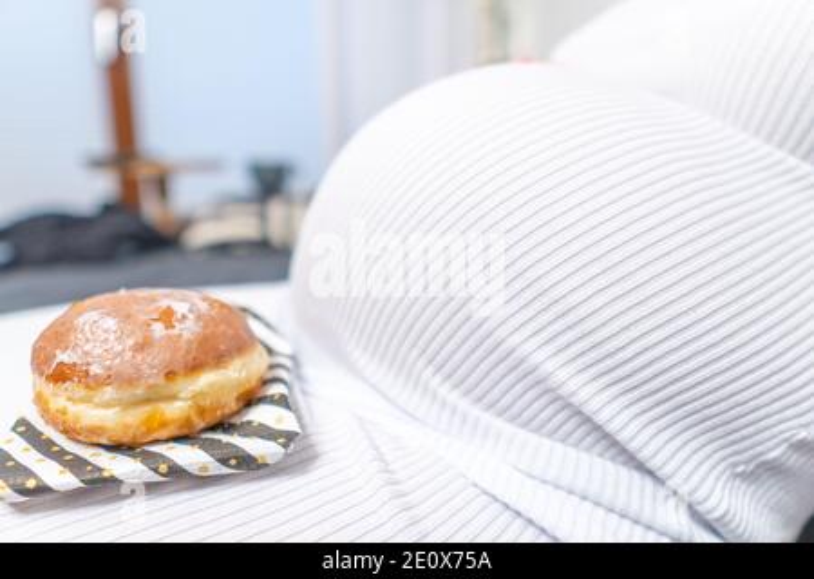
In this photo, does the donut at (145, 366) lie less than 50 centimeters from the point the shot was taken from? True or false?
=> True.
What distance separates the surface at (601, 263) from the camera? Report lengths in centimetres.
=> 36.8 centimeters.
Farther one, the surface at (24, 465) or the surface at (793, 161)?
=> The surface at (793, 161).
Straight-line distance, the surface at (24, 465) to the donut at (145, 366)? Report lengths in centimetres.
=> 5.5 centimeters.
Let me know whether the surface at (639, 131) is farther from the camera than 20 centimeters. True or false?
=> True.
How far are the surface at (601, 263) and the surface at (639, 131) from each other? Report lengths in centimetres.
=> 6.6 centimeters.
